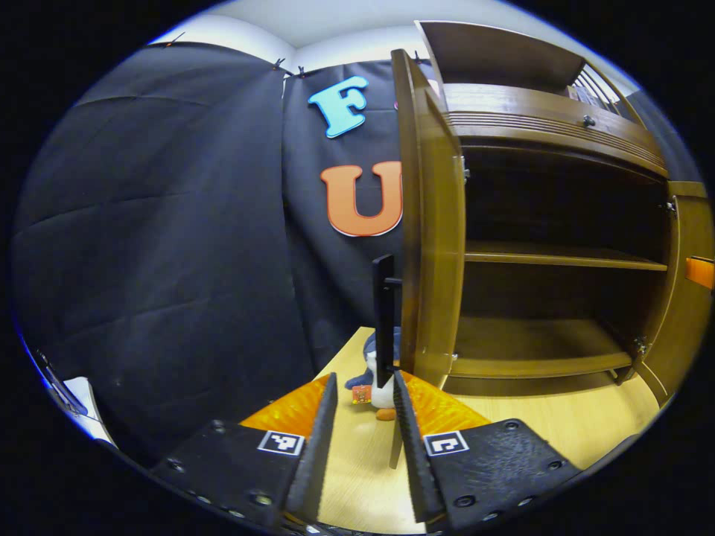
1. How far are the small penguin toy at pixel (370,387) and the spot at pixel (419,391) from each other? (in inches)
About 13.5in, straight-line.
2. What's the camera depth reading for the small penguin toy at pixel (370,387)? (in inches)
Roughly 15.6in.
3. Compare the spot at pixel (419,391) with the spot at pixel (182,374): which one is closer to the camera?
The spot at pixel (419,391) is the nearer one.
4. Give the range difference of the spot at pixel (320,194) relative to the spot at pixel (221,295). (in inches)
It's 8.2in farther away.
